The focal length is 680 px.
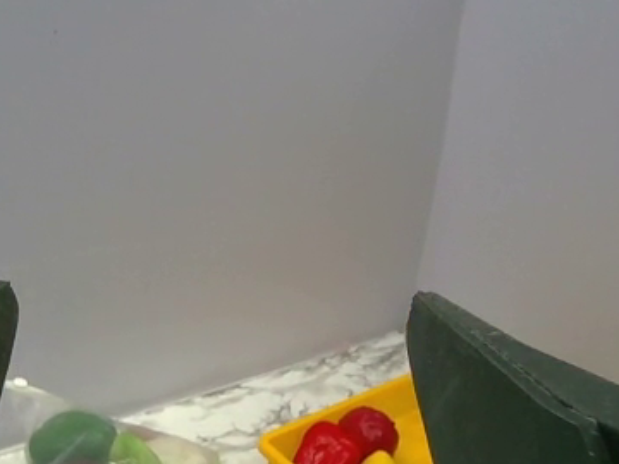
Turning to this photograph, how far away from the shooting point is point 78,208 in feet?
2.463

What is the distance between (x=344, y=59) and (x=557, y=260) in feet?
1.347

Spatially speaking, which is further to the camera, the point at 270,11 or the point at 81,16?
the point at 270,11

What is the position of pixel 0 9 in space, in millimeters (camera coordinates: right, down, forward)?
(-303, -220, 628)

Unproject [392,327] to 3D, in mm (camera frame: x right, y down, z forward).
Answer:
(142, 166, 1200)

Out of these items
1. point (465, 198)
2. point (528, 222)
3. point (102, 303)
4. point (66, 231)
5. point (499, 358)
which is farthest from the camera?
point (465, 198)

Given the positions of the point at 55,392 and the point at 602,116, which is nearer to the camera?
the point at 55,392

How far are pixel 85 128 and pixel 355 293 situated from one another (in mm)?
542

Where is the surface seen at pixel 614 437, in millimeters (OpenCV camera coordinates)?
(33, 22, 77)

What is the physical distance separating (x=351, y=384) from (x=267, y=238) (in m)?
0.261

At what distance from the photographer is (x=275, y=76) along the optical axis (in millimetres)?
864

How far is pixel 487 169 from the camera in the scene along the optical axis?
3.464 feet

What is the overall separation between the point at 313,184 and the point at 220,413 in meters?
0.343

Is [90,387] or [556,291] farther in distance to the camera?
[556,291]

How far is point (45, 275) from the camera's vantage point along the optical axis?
0.753 m

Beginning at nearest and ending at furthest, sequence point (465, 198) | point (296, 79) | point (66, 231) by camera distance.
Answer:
point (66, 231)
point (296, 79)
point (465, 198)

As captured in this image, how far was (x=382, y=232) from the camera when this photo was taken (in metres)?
1.099

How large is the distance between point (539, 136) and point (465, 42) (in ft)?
0.625

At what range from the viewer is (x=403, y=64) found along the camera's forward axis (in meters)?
1.002

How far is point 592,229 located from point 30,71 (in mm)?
737

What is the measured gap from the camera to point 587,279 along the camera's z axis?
95.9 cm

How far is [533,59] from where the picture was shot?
970 millimetres

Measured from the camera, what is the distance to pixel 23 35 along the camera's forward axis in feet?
2.130
